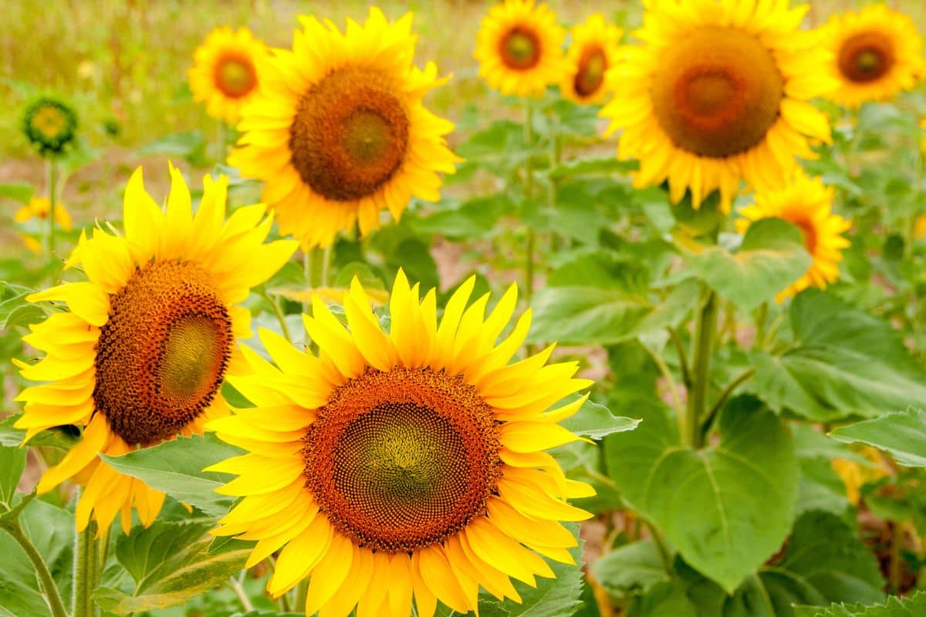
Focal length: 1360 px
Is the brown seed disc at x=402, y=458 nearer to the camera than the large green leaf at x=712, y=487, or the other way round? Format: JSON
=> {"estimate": "brown seed disc"}
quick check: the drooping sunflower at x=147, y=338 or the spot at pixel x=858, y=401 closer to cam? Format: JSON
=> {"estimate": "drooping sunflower at x=147, y=338"}
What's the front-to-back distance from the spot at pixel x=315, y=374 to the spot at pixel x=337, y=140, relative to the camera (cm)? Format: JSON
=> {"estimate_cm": 41.7}
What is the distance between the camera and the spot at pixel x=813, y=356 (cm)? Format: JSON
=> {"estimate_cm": 130.1}
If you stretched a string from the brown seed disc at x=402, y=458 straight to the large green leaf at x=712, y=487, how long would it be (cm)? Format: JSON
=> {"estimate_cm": 53.1}
